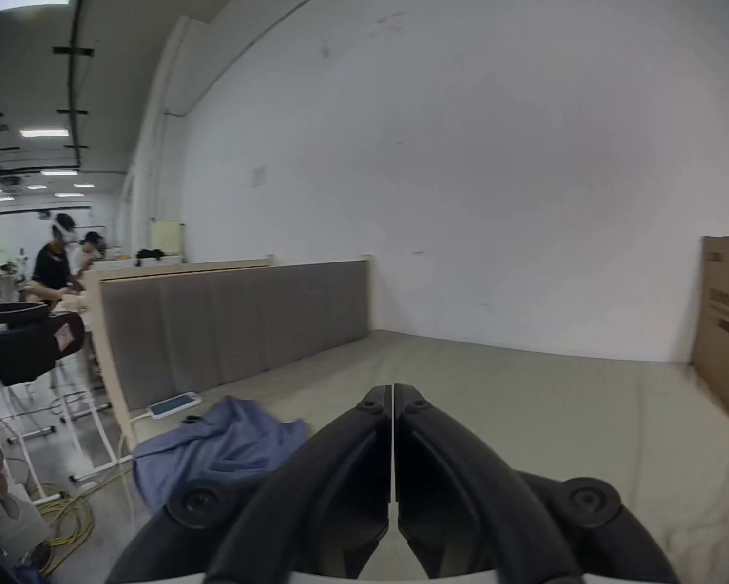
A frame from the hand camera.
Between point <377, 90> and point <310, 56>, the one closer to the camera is point <377, 90>.
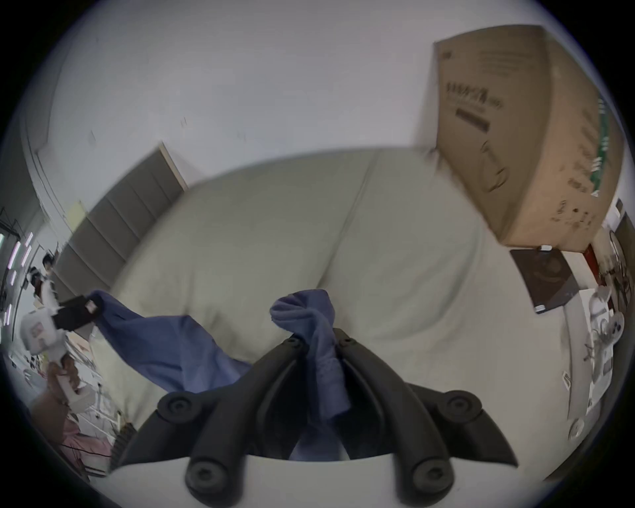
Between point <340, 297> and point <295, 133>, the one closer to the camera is point <340, 297>.
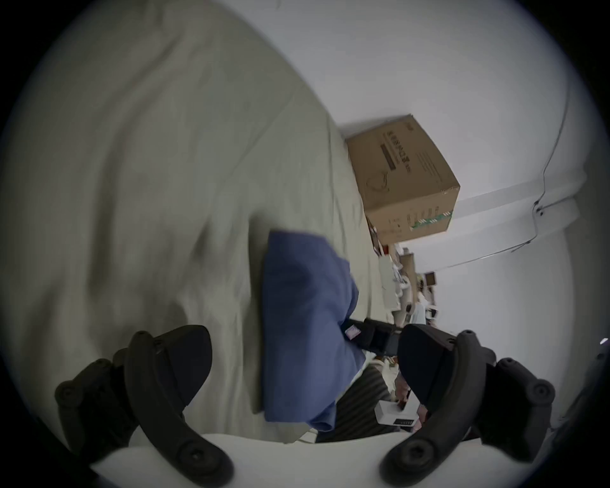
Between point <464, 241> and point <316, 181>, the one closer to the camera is point <316, 181>.
